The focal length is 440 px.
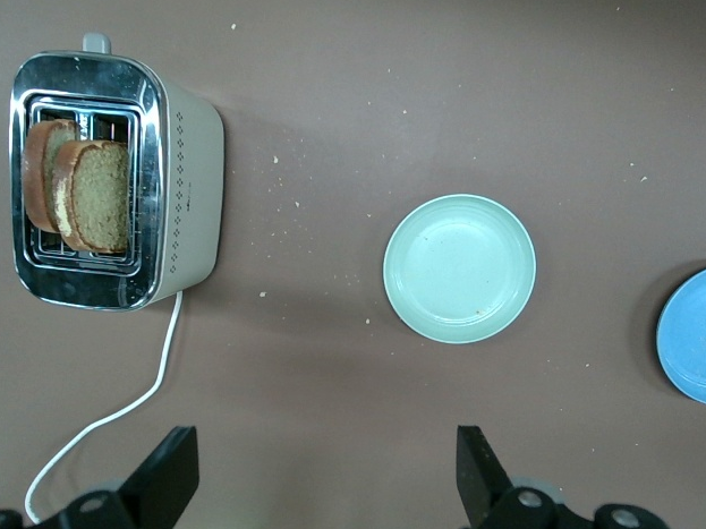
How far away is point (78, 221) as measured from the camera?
389 millimetres

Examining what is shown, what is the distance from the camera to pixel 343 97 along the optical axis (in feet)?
1.876

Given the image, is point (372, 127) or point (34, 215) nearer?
point (34, 215)

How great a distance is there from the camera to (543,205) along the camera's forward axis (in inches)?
22.67

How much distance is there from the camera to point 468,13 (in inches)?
21.61

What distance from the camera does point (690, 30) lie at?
536 mm

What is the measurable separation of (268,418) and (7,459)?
0.418m

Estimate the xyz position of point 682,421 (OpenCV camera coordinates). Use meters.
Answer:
(0.462, 0.221, 0.605)

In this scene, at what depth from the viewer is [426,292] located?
59.4 cm

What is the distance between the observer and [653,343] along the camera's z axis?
0.592 meters

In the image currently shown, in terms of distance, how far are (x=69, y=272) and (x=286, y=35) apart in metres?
0.383

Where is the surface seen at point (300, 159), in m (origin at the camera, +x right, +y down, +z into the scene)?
(-0.069, -0.140, 0.586)

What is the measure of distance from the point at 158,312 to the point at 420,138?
0.438m

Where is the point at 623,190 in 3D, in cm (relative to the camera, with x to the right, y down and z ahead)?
(35.4, -9.6, 56.7)

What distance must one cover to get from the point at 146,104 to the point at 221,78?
192 mm

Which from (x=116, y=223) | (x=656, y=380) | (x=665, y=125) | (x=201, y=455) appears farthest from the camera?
(x=201, y=455)

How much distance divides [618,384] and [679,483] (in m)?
0.175

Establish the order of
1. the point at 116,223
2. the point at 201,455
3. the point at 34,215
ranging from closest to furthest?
the point at 34,215 < the point at 116,223 < the point at 201,455

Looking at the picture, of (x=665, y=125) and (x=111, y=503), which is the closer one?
(x=111, y=503)

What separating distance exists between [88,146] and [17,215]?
0.116m

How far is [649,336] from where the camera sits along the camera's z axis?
1.940 ft

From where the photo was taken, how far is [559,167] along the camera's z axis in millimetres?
568
